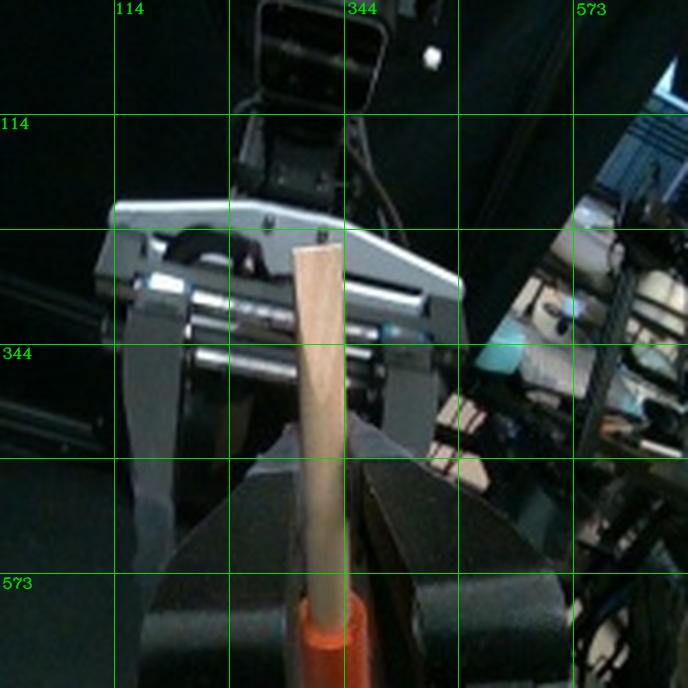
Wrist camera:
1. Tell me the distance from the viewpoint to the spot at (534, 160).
Estimated at 678 mm.
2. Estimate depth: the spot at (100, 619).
Around 454 mm.
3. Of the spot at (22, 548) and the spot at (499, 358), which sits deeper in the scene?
The spot at (499, 358) is the more distant one.
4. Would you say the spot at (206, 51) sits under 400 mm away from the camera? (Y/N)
N
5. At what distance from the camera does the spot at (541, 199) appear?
I'd say 685 mm.
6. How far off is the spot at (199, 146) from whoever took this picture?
Estimated at 596 mm.
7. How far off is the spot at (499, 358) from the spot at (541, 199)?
roughly 276 mm
